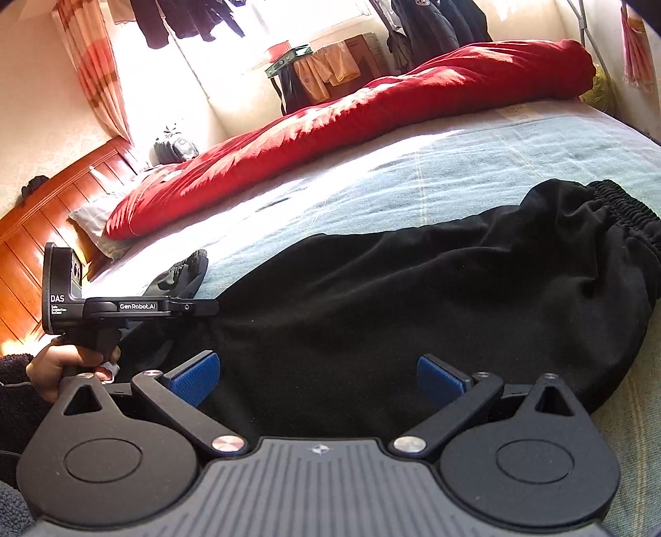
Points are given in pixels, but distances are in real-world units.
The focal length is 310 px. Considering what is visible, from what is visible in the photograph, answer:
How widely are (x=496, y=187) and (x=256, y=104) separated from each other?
2.519m

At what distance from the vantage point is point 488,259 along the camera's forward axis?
0.667 ft

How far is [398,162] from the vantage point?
1.537 ft

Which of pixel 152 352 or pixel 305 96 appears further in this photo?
pixel 305 96

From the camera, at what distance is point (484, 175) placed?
1.120 ft

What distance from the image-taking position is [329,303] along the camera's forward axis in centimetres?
25.8

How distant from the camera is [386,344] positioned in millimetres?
206

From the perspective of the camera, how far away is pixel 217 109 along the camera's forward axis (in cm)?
236.9

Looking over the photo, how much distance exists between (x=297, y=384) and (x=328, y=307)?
0.070 meters

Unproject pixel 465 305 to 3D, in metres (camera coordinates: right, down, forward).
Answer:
(0.100, 0.014, 0.197)

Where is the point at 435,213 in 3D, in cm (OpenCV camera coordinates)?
(12.2, -7.6, 30.9)

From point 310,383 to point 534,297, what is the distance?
166 mm

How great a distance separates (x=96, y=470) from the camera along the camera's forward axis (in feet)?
0.122

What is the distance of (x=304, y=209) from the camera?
49.8 cm

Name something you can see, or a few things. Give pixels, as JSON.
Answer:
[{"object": "window", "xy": [165, 77]}]

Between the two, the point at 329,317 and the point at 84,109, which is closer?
the point at 329,317

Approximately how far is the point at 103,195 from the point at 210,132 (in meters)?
1.310

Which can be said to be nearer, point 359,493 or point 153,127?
point 359,493
